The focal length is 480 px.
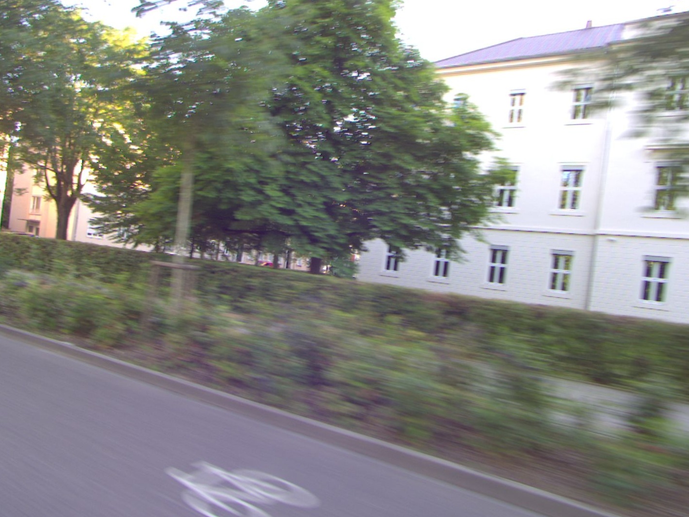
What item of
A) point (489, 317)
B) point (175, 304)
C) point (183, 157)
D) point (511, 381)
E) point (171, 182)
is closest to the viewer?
point (511, 381)

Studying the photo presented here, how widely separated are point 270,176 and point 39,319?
8263 millimetres

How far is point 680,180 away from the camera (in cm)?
580

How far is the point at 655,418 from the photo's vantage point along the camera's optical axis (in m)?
5.11

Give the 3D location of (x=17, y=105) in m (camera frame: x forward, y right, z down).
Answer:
(11.66, -8.20, -3.68)

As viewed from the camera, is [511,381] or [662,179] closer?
[511,381]

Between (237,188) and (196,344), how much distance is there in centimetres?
858

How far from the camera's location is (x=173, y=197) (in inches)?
602

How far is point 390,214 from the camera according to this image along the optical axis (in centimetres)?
1561

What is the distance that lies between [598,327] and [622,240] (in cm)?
1602

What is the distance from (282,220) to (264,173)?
5.05 feet

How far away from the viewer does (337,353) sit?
16.2 feet

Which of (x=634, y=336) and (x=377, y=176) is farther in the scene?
(x=377, y=176)

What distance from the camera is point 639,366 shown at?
9.19 metres

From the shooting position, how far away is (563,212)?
24630 mm

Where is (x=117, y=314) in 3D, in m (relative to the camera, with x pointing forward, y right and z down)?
(7.02, -3.43, 0.81)

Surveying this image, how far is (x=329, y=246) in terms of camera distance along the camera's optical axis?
16.9 metres

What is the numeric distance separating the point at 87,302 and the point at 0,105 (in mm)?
6504

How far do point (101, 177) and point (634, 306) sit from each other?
24.2m

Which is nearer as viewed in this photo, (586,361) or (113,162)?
(586,361)

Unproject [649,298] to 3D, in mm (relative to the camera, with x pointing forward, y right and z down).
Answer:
(22401, 13573, 1738)

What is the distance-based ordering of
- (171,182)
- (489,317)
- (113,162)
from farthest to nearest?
(113,162), (171,182), (489,317)

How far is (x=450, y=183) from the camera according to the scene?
16.1 meters
